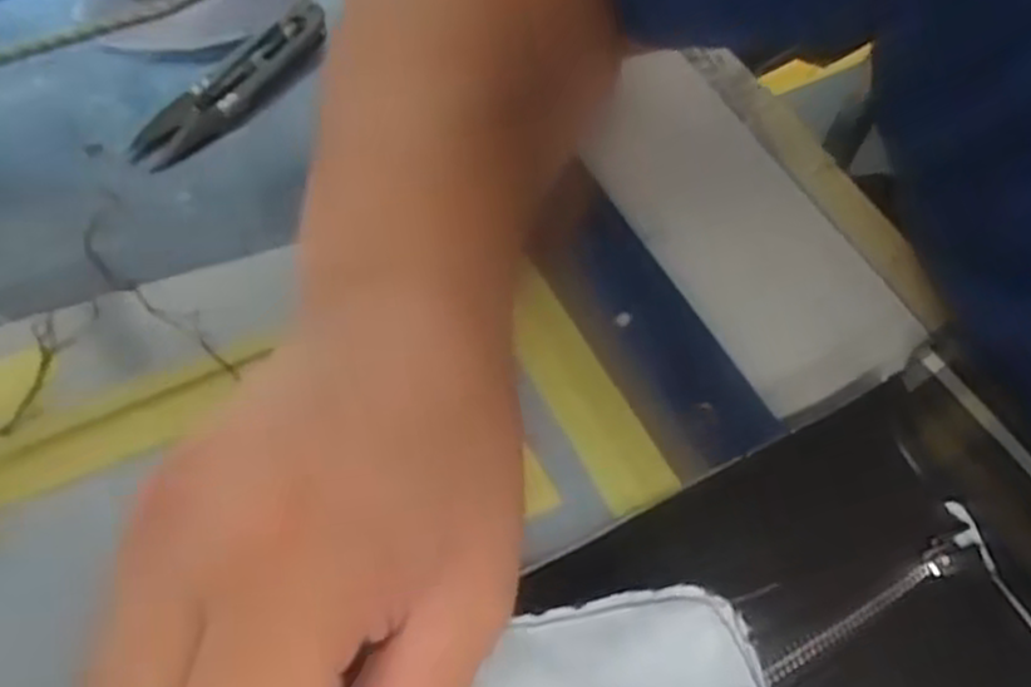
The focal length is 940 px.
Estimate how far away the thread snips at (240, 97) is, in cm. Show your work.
Opposite edges: (134, 162), (323, 11)
True span ≈ 10.1 cm
Apparent span = sqrt((323 - 134)^2 + (162 - 11)^2) = 242 px
Depth = focal length * true span / apparent span = 940 * 10.1 / 242 = 39.2 cm
